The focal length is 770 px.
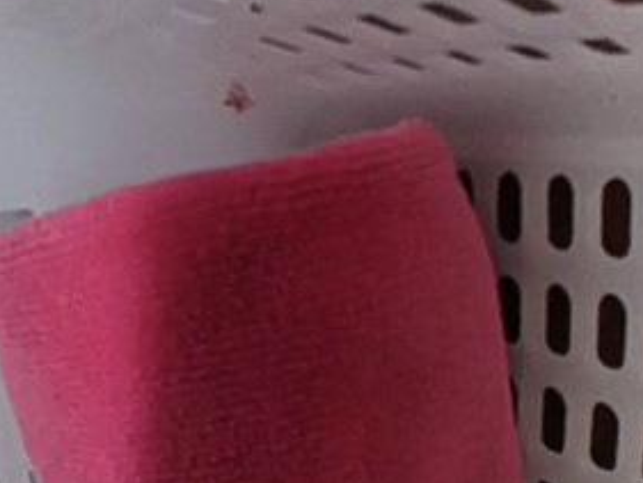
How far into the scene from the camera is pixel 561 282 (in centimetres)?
10.6

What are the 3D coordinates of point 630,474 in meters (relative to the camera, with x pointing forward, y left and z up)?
(0.100, -0.044, -0.033)

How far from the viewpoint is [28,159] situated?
130 millimetres

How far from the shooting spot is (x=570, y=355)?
106 millimetres

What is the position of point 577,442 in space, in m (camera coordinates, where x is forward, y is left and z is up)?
(0.107, -0.038, -0.029)

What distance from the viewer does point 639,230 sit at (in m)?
0.095

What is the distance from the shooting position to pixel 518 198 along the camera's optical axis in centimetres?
11.0

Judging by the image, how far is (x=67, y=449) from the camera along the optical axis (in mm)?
89

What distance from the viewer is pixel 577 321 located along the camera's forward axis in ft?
0.343

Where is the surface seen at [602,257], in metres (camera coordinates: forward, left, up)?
(0.100, -0.038, -0.002)

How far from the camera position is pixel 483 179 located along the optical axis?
115 mm

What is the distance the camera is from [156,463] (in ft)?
0.275
